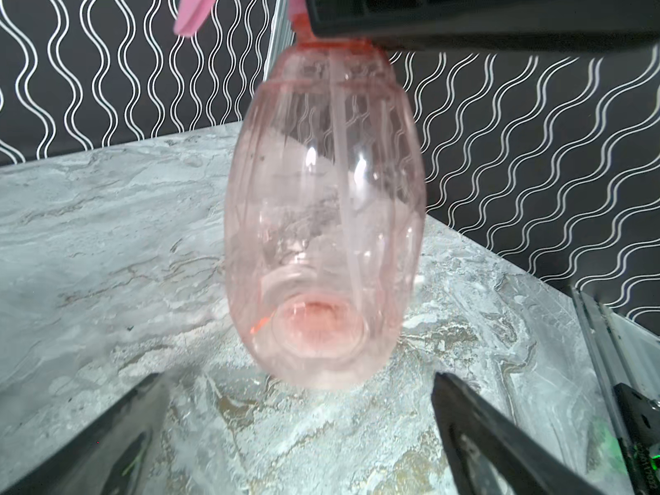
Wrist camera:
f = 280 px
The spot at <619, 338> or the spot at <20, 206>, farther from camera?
The spot at <619, 338>.

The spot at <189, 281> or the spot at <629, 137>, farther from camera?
The spot at <629, 137>.

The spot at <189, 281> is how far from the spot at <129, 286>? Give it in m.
Roughly 0.051 m.

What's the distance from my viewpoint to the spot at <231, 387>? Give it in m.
Roughly 0.219 m.

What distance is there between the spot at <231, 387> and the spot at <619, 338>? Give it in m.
Roughly 0.588 m.

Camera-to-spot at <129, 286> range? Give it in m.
Roughly 0.241 m.

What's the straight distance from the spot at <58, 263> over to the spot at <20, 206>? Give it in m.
Roughly 0.089 m.

